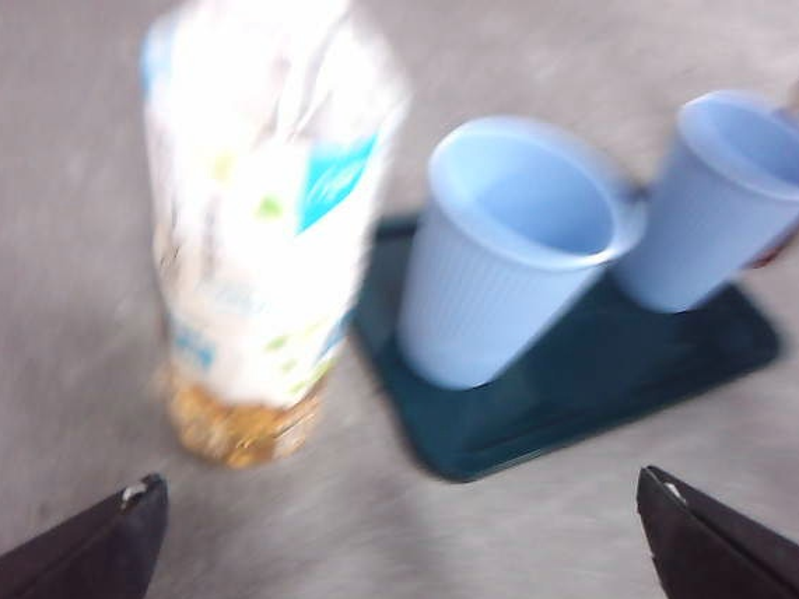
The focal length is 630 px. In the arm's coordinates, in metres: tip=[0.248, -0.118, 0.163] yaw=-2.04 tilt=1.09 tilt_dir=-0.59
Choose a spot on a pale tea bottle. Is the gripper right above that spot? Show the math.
Pale tea bottle: pixel (262, 238)
Spot straight below the gripper: below the image
Offset right in the image ≈ -0.037 m
Offset up in the image ≈ 0.067 m
Image right, in the arm's axes = (cos(yaw), sin(yaw)) = (cos(-2.04), sin(-2.04)) = (-0.452, -0.892)
Image up, in the arm's axes = (-sin(yaw), cos(yaw)) = (0.892, -0.452)
Move = offset right × image right + offset up × image up = -0.037 × (-0.452, -0.892) + 0.067 × (0.892, -0.452) = (0.076, 0.003) m
Goal = tip + move = (0.248, -0.118) + (0.076, 0.003) = (0.324, -0.115) m
Distance to move = √(0.076² + 0.003²) = 0.076 m
Lined up (within 0.02 m)? 0.076 ≥ 0.02, so no
